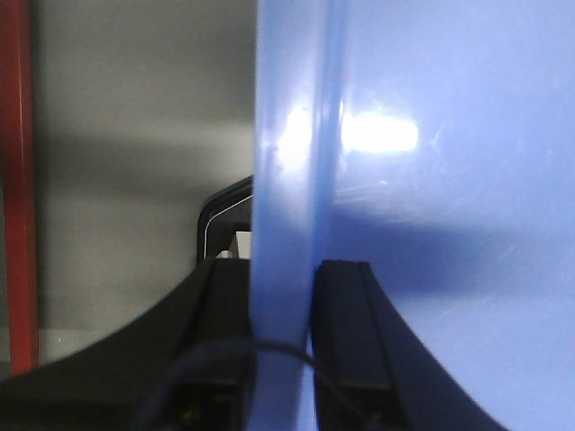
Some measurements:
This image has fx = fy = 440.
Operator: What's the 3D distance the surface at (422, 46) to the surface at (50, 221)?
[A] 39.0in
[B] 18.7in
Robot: A
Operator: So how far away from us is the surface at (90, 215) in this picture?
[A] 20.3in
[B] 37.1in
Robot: B
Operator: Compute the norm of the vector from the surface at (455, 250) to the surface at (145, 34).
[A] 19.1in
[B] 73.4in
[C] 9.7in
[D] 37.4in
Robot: D
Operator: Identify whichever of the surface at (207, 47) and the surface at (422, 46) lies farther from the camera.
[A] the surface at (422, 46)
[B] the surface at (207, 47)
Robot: B
